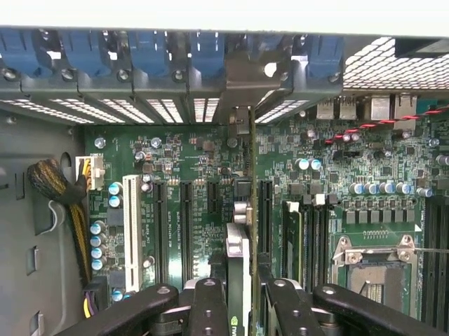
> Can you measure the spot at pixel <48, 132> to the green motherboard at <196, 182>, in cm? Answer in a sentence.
The spot at pixel <48, 132> and the green motherboard at <196, 182> are 10.5 centimeters apart.
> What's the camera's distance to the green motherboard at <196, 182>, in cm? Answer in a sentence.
In camera coordinates, the green motherboard at <196, 182> has a depth of 21.8 centimeters.
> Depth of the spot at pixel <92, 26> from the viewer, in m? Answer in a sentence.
The estimated depth of the spot at pixel <92, 26> from the camera is 0.063 meters.
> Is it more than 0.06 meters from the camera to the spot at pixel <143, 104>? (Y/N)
Y
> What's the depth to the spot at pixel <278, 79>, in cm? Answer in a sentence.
Looking through the camera, the spot at pixel <278, 79> is about 11.0 centimeters away.
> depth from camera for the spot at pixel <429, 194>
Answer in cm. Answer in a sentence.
The spot at pixel <429, 194> sits 22.8 centimeters from the camera.
